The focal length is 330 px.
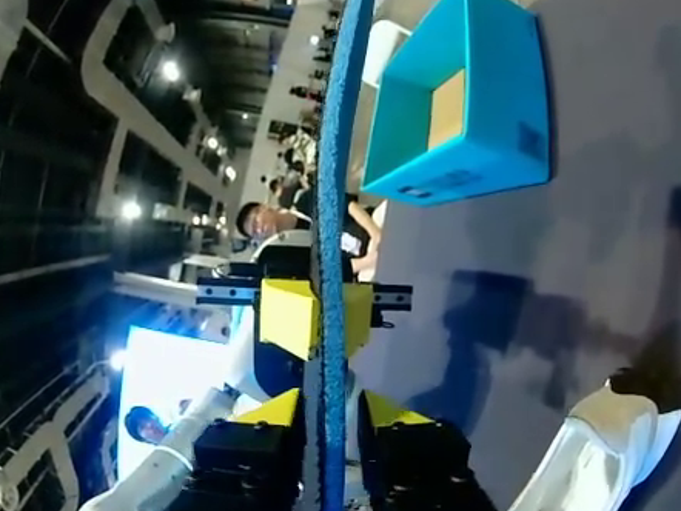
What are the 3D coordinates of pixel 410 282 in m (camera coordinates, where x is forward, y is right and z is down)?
(0.685, 0.151, 0.057)

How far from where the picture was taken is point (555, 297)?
310mm

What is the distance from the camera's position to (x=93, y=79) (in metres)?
4.023

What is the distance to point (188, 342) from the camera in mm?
1717

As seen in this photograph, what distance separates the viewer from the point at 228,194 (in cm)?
771.5

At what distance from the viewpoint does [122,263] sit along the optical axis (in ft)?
20.519

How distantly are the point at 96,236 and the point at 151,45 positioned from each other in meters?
4.336

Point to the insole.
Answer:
(341, 125)

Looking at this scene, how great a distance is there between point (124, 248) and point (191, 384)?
6.218 metres

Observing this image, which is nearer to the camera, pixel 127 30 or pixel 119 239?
pixel 127 30

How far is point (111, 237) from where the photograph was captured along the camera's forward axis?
5819 millimetres

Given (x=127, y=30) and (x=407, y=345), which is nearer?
(x=407, y=345)

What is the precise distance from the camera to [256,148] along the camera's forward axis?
7.151 m

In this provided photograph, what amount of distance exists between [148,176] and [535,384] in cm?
805.2

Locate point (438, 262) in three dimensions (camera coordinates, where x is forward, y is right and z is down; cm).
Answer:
(58.6, 18.2, 1.2)

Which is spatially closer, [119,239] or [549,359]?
[549,359]

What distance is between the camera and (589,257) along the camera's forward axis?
0.886 feet

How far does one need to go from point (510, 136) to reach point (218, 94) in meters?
8.762
